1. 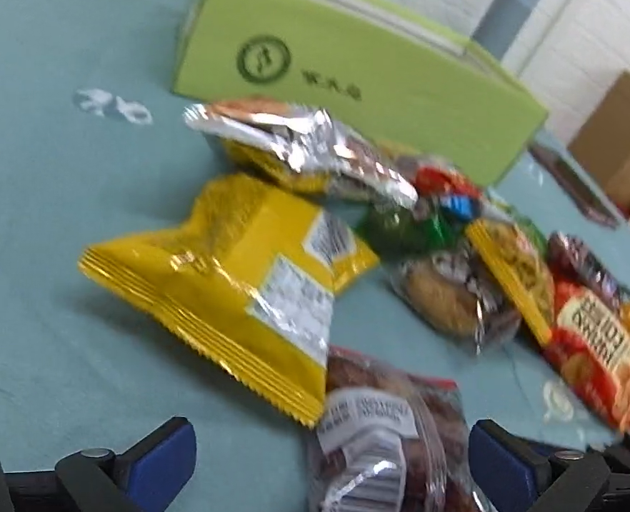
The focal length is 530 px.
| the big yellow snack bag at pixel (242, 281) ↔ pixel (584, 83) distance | 101.8 centimeters |
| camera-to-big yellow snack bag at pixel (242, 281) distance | 17.5 centimeters |
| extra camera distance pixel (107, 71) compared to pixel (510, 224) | 6.2 centimeters |
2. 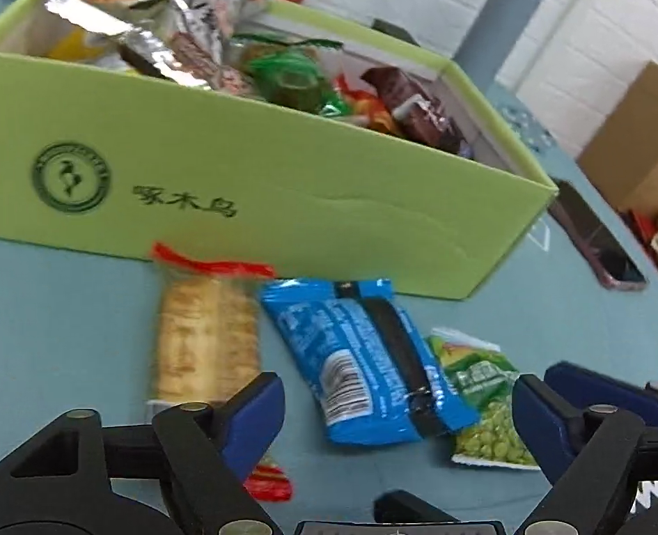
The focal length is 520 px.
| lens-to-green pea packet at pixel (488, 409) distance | 22.0 centimeters |
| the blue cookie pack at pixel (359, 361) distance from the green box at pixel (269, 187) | 8.1 centimeters |
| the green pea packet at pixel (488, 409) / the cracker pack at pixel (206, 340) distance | 12.6 centimeters |
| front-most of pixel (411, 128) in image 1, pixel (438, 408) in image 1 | pixel (438, 408) in image 1 |
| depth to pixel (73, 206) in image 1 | 22.4 centimeters |
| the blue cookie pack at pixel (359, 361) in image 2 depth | 21.0 centimeters |
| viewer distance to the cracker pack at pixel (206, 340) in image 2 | 19.2 centimeters |
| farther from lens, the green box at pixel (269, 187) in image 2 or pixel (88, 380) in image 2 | the green box at pixel (269, 187) in image 2 |
